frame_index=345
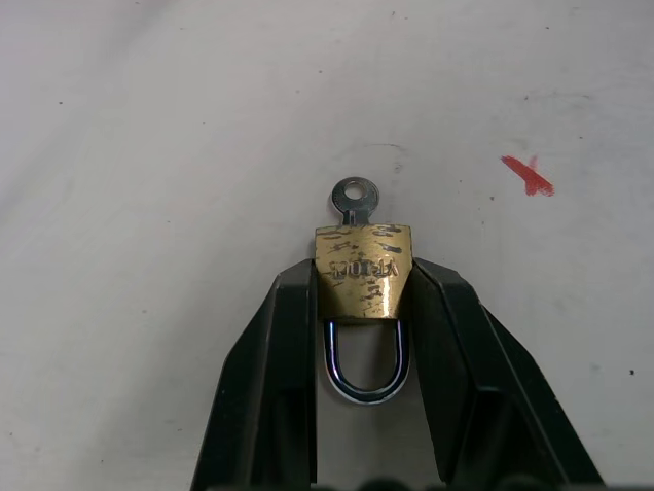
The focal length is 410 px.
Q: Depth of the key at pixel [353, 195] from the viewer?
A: 11.4cm
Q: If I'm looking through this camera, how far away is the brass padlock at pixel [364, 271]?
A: 9.1cm
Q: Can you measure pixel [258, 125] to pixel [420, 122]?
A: 5.0cm
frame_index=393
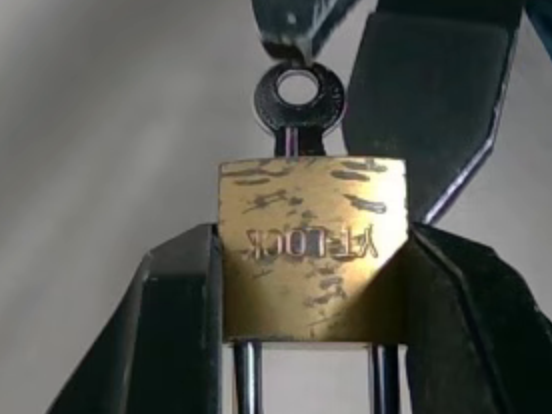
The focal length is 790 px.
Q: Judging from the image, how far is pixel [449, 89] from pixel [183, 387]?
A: 8.2cm
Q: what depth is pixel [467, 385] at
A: 7.2cm
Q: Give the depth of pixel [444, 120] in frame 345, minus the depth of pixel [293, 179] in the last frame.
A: 3.0cm
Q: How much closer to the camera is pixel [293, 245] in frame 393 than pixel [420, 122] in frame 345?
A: 3.0cm
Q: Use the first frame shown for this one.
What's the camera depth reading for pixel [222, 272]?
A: 10.9cm
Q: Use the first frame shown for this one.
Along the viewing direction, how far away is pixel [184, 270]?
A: 10.9cm
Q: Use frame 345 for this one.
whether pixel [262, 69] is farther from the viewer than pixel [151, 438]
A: yep
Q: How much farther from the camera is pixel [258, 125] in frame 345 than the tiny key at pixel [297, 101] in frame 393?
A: 2.3cm
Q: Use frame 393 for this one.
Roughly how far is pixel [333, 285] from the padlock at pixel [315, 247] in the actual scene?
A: 0.5cm
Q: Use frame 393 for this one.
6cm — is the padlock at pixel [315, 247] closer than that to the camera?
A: nope
